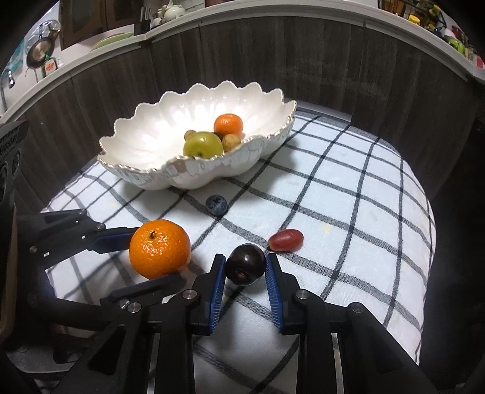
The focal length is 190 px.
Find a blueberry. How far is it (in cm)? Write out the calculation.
Location: (216, 204)
Edges: (205, 205), (227, 205)
Span in pixels = 227 − 205 = 22 px
Real span ≈ 2.2 cm
Distance from the camera = focal length × real span / span in pixels = 190 × 2.2 / 22 = 19.0 cm
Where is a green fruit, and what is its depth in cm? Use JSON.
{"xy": [202, 144], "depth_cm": 19.4}
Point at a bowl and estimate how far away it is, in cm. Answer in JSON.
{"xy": [144, 149], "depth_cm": 26.3}
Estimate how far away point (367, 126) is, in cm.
45.6
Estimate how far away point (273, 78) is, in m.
0.515
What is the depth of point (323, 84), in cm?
44.5
